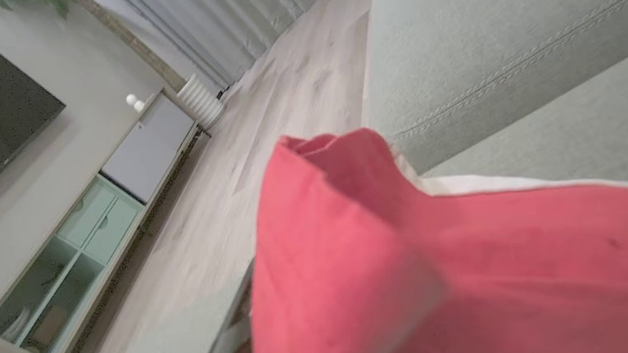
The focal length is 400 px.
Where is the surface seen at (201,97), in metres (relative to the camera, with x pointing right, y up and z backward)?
(-0.896, 0.623, -3.227)

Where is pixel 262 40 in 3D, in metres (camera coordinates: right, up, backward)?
(-0.465, 1.189, -3.718)

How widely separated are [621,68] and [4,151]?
259.1cm

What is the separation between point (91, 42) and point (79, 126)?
2.618ft

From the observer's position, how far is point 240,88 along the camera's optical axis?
3478mm

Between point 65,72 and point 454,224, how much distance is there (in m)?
3.158

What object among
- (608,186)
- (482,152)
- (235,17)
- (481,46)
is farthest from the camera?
(235,17)

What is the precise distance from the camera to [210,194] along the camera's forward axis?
2.066 metres

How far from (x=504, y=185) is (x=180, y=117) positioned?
2.916 metres

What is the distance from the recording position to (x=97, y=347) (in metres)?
1.759

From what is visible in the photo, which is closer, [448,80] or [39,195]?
[448,80]

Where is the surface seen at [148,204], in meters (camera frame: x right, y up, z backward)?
(-0.975, -0.160, -2.301)

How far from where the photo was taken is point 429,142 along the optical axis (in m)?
0.422

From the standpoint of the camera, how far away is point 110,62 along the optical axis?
3.050 metres

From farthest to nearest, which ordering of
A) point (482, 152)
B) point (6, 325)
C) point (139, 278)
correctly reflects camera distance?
point (139, 278)
point (6, 325)
point (482, 152)

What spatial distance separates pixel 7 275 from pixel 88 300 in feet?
1.420

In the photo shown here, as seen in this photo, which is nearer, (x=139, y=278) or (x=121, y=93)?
(x=139, y=278)

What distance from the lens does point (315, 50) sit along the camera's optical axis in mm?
2402

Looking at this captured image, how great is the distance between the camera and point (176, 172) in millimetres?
3037

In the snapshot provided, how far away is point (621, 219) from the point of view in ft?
0.511

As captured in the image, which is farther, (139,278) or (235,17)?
(235,17)

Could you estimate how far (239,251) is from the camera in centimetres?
135.6

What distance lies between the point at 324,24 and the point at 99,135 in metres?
1.646
